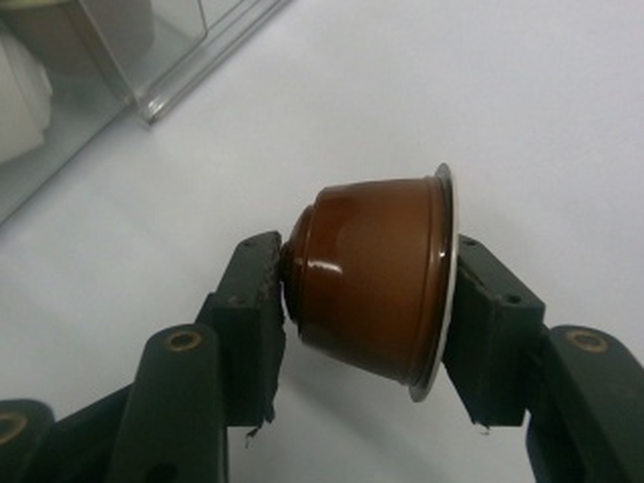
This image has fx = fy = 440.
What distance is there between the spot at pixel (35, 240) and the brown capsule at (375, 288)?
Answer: 0.123m
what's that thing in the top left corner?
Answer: it's a clear plastic container with a few things in it.
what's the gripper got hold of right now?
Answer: a brown coffee capsule
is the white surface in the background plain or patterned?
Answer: plain, no pattern
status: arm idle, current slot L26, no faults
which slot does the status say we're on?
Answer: the current slot is L26.
